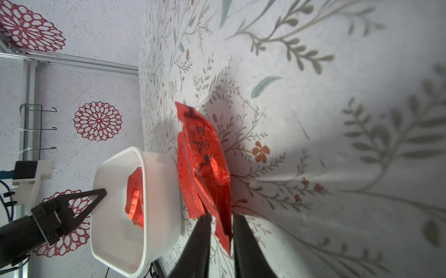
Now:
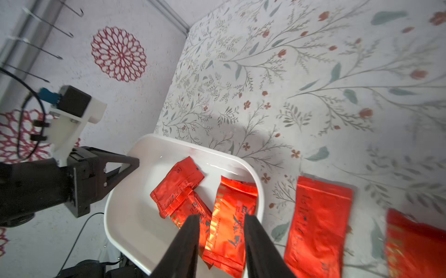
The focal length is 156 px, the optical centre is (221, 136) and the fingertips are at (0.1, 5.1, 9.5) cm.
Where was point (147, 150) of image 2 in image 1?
[109, 178]
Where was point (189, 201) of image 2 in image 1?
[139, 200]
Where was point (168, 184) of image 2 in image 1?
[129, 196]
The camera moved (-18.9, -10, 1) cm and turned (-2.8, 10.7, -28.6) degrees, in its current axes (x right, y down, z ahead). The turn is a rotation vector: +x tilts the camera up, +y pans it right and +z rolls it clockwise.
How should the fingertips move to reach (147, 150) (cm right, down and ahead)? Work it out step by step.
In image 1: (109, 178)
Lens distortion: small
Corrected for the turn = (109, 178) rotated by (2.8, -10.7, 28.6) degrees = (52, 100)
Parallax in x = 52 - 147 = -95 px
Pixels from centre = 52 - 221 = -169 px
Depth = (focal length * move right - pixels from centre * move ahead) / parallax = (156 * (-18.9) - (-169) * 1) / (-95) = (-2948.4 - (-169)) / (-95) = -2779.4 / (-95) = 29.3 cm
Right of the camera ≈ -13.8 cm
Down from the camera ≈ 2.5 cm
Offset = (right, down, depth) - fingertips = (-13.8, 2.5, 29.3) - (0.1, 5.1, 9.5) = (-13.9, -2.6, 19.8) cm
Between the fingers? no
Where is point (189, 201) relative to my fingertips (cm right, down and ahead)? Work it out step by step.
In image 1: (139, 200)
Lens distortion: small
Corrected for the turn = (139, 200) rotated by (2.8, -10.7, 28.6) degrees = (77, 140)
Parallax in x = 77 - 189 = -112 px
Pixels from centre = 77 - 221 = -144 px
Depth = (focal length * move right - pixels from centre * move ahead) / parallax = (156 * (-18.9) - (-144) * 1) / (-112) = (-2948.4 - (-144)) / (-112) = -2804.4 / (-112) = 25.0 cm
Right of the camera ≈ -5.1 cm
Down from the camera ≈ 9.8 cm
Offset = (right, down, depth) - fingertips = (-5.1, 9.8, 25.0) - (0.1, 5.1, 9.5) = (-5.2, 4.7, 15.5) cm
Between the fingers? no
